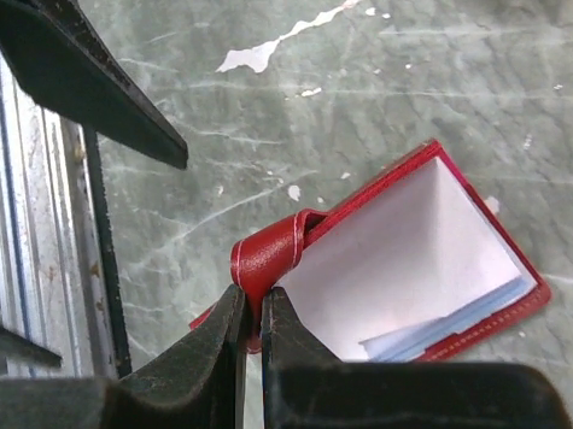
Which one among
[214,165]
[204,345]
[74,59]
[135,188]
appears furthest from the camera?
[135,188]

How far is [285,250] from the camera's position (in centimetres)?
13.5

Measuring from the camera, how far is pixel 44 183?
0.341 m

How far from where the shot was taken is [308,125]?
0.249m

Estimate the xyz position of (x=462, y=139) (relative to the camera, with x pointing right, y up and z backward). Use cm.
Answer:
(7.8, 3.3, -21.4)

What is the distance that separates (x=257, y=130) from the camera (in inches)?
10.34

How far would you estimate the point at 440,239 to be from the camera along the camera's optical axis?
0.199 meters

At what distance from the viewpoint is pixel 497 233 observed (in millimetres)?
197

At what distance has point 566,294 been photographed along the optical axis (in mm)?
191

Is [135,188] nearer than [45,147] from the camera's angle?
Yes

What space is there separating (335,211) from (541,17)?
0.134 meters

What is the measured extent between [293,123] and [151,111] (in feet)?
0.313

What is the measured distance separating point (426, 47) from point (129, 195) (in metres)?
0.194

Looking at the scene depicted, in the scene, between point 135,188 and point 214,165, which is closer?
point 214,165

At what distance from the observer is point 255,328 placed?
10.4cm

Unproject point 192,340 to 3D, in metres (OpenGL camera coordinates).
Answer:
(-0.020, -0.026, -0.097)

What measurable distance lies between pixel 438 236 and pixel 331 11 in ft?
0.427

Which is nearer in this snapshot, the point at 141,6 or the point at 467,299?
the point at 467,299

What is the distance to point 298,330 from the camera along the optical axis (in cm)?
10.2

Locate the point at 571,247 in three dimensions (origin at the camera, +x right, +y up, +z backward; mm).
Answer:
(114, -13, -191)

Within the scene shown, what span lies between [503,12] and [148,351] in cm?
25.9

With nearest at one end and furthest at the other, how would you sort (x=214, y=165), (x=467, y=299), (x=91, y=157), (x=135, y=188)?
(x=467, y=299) < (x=214, y=165) < (x=135, y=188) < (x=91, y=157)

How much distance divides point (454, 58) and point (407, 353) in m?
0.135
